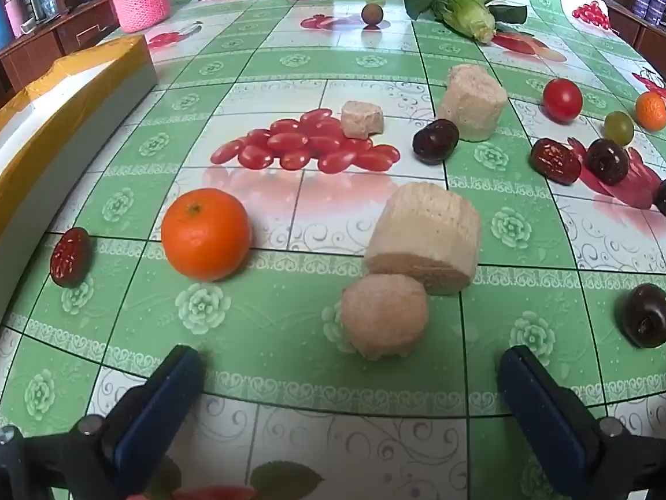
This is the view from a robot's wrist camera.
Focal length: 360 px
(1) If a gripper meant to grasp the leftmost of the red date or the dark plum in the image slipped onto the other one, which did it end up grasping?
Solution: The dark plum.
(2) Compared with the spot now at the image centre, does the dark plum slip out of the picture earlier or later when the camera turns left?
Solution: Earlier.
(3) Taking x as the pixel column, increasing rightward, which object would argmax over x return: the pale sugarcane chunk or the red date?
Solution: The pale sugarcane chunk.
